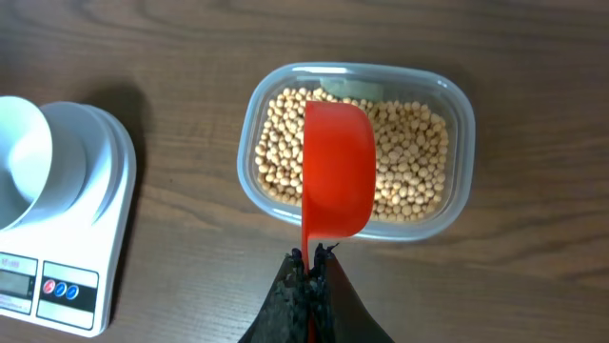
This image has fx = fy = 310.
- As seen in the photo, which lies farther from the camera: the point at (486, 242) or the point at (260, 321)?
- The point at (486, 242).
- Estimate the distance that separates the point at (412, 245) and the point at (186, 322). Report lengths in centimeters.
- 21.7 cm.
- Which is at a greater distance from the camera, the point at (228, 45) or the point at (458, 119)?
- The point at (228, 45).
